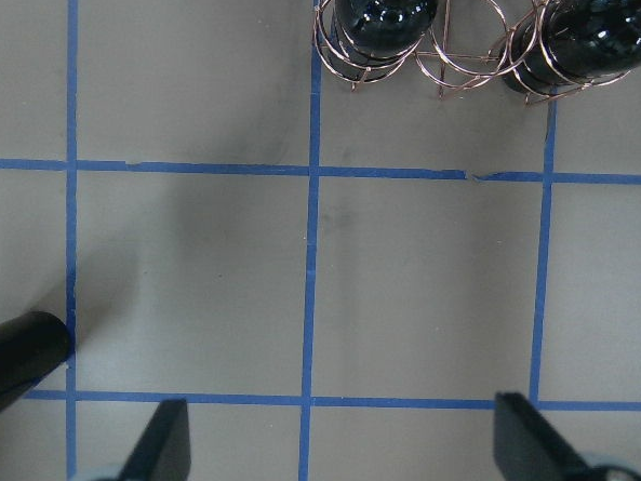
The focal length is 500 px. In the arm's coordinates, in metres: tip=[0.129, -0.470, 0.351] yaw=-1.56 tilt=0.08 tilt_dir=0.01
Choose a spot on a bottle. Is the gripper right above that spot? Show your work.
Bottle: at (592, 32)
Spot straight below the gripper: (314, 273)
Gap right in the picture: about 0.191 m
Gap up in the picture: about 0.182 m
Picture right, in the arm's axes = (cos(yaw), sin(yaw)) = (cos(-1.56), sin(-1.56)) = (0.011, -1.000)
Picture up, in the arm's axes = (-sin(yaw), cos(yaw)) = (1.000, 0.011)
Move = gap right * picture right + gap up * picture up = 0.191 * (0.011, -1.000) + 0.182 * (1.000, 0.011) = (0.184, -0.189) m
New position = tip + move = (0.129, -0.470) + (0.184, -0.189) = (0.313, -0.659) m
Distance to move = sqrt(0.184^2 + (-0.189)^2) = 0.264 m
Lined up (within 0.02 m)? 0.264 >= 0.02, so no
